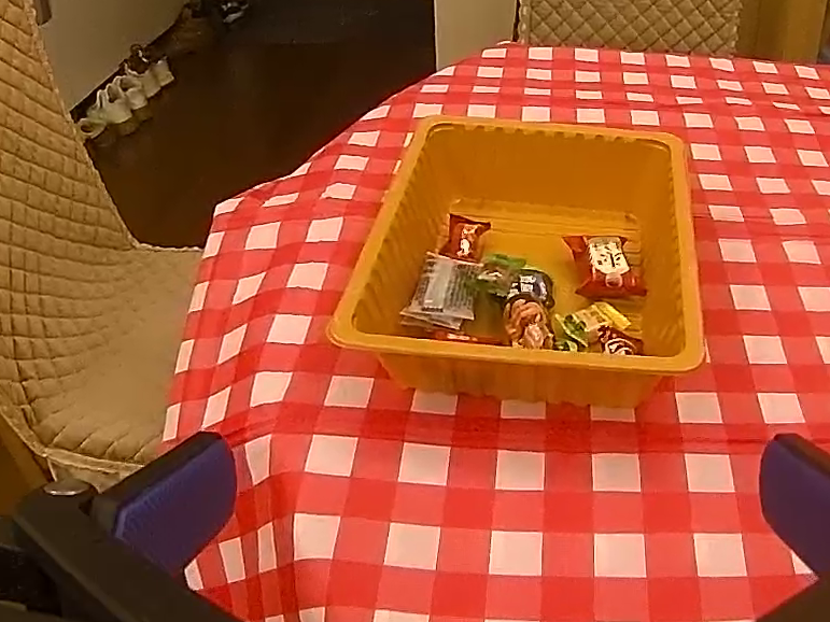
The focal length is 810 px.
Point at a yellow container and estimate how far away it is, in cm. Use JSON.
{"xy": [540, 183], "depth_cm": 66.9}
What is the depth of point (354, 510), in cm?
43.0
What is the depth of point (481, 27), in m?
1.796
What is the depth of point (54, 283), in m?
0.996
